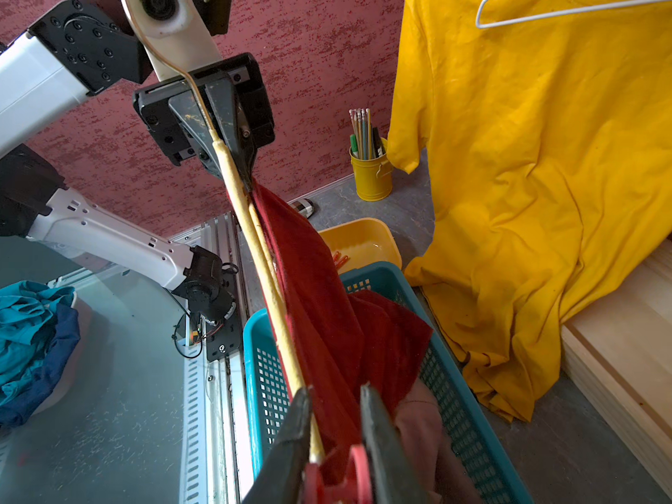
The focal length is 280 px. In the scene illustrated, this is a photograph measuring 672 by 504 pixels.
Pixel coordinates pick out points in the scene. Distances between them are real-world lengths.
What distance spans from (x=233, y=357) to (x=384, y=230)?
371 mm

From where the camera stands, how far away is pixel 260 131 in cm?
26.3

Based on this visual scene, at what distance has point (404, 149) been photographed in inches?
18.97

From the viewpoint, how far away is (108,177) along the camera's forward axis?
0.645 metres

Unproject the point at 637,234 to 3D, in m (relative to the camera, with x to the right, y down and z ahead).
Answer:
(0.380, -0.020, 0.360)

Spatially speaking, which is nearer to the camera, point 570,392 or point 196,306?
point 570,392

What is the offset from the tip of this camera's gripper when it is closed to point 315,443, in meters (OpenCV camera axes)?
(-0.007, 0.013, 0.002)

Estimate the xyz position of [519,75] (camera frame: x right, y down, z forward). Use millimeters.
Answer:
(233, -209, 357)

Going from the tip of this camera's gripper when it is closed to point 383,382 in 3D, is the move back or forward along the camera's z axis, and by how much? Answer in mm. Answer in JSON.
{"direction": "forward", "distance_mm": 262}

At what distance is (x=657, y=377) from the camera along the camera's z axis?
383 mm

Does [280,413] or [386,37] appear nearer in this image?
[280,413]

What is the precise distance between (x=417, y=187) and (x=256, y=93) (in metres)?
0.545

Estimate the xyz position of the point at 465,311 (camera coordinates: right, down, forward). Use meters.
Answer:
(0.218, 0.094, 0.484)

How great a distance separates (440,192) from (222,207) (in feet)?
1.908

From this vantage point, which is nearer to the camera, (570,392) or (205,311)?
(570,392)

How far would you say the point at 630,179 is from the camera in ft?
1.215

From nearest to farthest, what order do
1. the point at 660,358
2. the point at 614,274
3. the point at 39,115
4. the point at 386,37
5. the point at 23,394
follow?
the point at 39,115 < the point at 614,274 < the point at 660,358 < the point at 23,394 < the point at 386,37

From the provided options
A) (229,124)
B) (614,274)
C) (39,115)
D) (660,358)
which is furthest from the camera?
(660,358)

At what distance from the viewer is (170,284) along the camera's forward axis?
47.1cm

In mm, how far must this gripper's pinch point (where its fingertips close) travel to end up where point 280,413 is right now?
368

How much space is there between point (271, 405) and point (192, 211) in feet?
1.870

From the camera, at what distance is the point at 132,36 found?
0.242 m

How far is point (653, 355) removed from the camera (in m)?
0.398

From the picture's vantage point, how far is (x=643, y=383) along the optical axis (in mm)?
382

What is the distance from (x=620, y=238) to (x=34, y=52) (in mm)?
665

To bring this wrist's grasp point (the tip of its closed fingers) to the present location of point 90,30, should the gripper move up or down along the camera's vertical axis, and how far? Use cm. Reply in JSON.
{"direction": "up", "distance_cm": 22.6}

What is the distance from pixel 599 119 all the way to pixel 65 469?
37.13 inches
